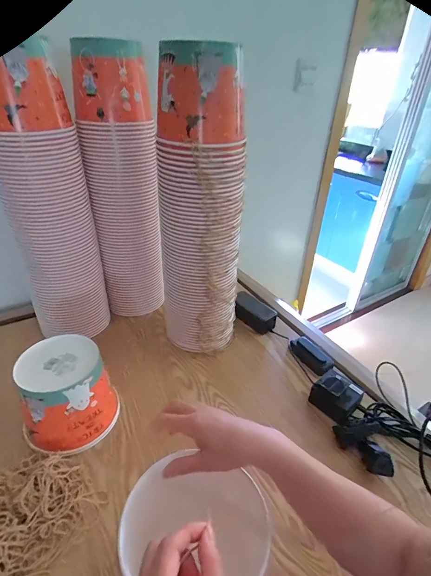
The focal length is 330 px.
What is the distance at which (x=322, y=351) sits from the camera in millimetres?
761

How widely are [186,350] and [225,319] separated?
4.60 inches

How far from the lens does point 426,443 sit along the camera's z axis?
0.577 m

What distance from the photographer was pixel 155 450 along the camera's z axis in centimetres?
56.6

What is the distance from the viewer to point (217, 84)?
1.629 feet

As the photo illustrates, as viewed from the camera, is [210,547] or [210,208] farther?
[210,208]

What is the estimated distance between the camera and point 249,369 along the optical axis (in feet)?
2.457

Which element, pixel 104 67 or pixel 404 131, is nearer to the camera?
pixel 104 67

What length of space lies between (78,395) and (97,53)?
0.598 m

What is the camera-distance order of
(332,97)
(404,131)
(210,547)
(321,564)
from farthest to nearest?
(404,131) > (332,97) > (321,564) > (210,547)

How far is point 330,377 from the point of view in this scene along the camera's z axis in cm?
65.0

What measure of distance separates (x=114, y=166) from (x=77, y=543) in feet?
2.178

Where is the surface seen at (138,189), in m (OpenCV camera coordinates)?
(-0.171, -0.220, 0.726)

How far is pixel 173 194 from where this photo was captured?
60.0 centimetres

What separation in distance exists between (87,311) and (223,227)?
1.291ft

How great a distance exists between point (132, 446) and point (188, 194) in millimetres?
459

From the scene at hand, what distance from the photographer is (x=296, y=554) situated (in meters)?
0.448

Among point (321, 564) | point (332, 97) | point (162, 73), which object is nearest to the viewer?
point (321, 564)

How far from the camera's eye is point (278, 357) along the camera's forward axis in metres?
0.771

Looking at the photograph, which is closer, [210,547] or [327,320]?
[210,547]

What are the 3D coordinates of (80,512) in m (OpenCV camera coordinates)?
(-0.196, 0.326, 0.474)

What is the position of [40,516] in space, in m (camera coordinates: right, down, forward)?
(-0.248, 0.323, 0.461)

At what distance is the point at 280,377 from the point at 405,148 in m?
2.019
